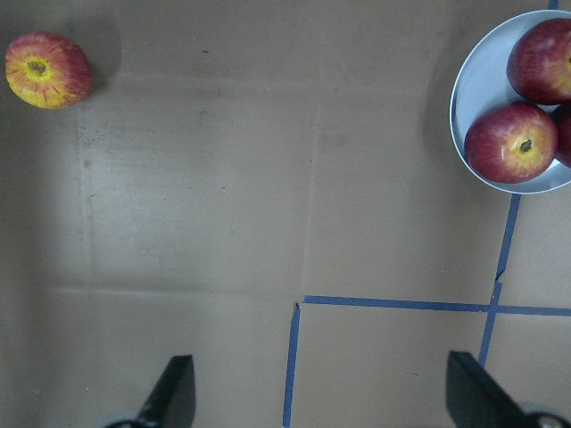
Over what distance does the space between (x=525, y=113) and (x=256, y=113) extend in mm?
259

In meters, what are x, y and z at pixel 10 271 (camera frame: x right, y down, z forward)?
(-0.320, 0.065, 0.477)

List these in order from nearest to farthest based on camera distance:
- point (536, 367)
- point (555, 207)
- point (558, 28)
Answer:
1. point (558, 28)
2. point (555, 207)
3. point (536, 367)

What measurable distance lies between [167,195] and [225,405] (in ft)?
0.92

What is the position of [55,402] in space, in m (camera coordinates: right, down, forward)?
(-0.294, 0.239, 0.524)

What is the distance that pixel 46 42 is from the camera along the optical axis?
0.37 m

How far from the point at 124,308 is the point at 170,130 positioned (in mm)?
218

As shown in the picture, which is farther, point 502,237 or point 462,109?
point 502,237

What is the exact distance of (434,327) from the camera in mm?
506

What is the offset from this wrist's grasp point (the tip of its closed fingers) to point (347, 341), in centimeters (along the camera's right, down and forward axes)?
(6.3, 9.7, 34.8)

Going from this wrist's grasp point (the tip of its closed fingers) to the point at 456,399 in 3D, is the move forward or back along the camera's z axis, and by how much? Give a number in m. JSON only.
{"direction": "back", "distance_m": 0.023}

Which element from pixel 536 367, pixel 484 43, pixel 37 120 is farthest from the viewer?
pixel 536 367

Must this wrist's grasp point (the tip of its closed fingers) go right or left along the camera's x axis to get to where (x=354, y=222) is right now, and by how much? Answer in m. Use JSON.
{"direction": "right", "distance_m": 0.065}

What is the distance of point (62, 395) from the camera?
522mm

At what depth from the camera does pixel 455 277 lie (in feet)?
1.61

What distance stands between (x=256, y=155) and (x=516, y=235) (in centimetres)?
31.2

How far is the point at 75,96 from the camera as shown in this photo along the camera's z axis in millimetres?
391

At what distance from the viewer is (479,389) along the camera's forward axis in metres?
0.12

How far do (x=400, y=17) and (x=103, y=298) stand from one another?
0.45 meters

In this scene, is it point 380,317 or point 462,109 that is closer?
point 462,109

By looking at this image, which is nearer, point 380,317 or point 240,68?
point 240,68

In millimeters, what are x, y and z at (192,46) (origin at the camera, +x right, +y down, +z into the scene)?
(-96, -172, 421)

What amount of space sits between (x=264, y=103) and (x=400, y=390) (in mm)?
393

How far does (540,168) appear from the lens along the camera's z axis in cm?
38.9

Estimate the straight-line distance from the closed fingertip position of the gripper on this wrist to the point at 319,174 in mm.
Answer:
313

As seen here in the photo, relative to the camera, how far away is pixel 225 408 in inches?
20.95

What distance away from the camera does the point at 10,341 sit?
50.1 centimetres
